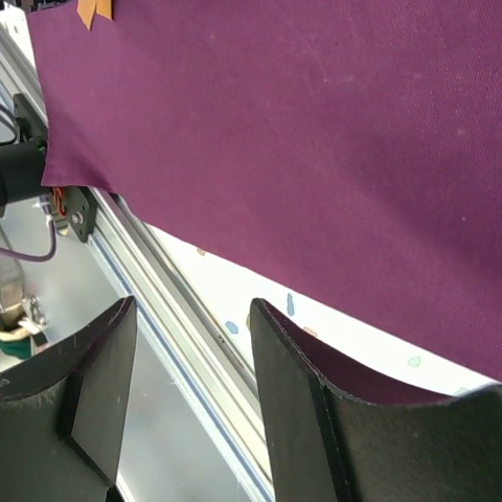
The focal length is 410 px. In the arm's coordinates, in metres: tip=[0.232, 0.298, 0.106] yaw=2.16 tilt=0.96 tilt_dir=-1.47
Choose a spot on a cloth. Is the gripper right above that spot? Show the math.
Cloth: pixel (331, 145)
Where the gripper would land: (342, 239)
Error right in the picture ≈ -0.012 m
Error up in the picture ≈ 0.043 m
Picture right, in the arm's axes = (cos(yaw), sin(yaw)) = (cos(2.16), sin(2.16)) = (-0.556, 0.831)
Picture up, in the arm's axes = (-sin(yaw), cos(yaw)) = (-0.831, -0.556)
Move = error right * picture right + error up * picture up = -0.012 * (-0.556, 0.831) + 0.043 * (-0.831, -0.556) = (-0.029, -0.034) m
New position = tip + move = (0.232, 0.298) + (-0.029, -0.034) = (0.203, 0.264) m
Length of the move = sqrt((-0.029)^2 + (-0.034)^2) = 0.045 m
Lined up (within 0.02 m)? 0.045 >= 0.02, so no
